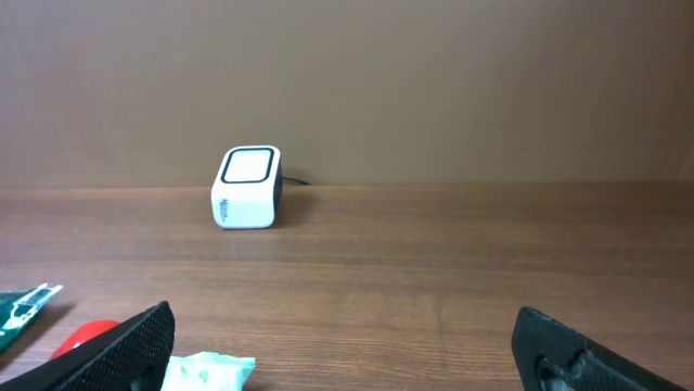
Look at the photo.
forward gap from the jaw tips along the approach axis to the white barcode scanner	379 mm
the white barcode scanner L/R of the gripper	Left
